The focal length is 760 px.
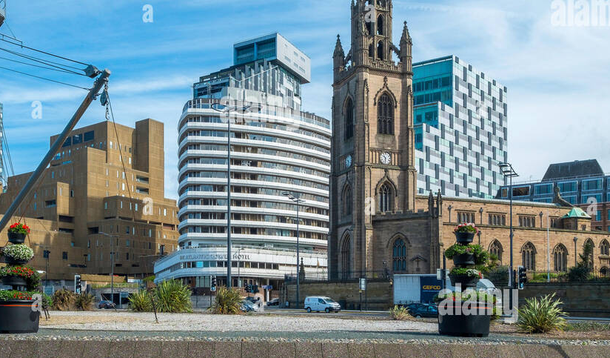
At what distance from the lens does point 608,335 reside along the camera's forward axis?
22015 millimetres

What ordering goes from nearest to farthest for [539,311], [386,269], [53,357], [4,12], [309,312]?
1. [53,357]
2. [539,311]
3. [4,12]
4. [309,312]
5. [386,269]

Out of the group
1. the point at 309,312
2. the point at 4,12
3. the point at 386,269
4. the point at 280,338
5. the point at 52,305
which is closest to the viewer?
the point at 280,338

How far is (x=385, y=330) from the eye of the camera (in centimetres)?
2302

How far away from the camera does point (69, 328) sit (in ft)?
69.0

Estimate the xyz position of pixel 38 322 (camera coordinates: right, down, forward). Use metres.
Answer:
(-6.43, 3.44, 18.21)

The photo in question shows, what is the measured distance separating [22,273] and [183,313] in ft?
54.8

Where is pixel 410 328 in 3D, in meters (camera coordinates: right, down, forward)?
(3.31, 4.71, 24.58)

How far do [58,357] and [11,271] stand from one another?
476 centimetres

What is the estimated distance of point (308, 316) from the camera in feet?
135

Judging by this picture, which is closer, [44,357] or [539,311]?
[44,357]

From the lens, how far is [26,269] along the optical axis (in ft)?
61.3

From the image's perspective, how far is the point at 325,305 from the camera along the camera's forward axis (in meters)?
61.9

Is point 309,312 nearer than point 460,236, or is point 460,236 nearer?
point 460,236

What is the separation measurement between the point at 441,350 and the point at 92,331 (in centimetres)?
915

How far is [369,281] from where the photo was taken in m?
72.1

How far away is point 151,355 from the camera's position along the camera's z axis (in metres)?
14.7

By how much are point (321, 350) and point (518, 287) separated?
2960 cm

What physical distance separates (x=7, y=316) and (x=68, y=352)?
3836 millimetres

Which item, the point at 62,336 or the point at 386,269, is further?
the point at 386,269

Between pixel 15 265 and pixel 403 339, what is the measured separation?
31.9ft

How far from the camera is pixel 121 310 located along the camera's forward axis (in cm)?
3769

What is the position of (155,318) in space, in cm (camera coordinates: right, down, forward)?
(-556, 515, 2825)
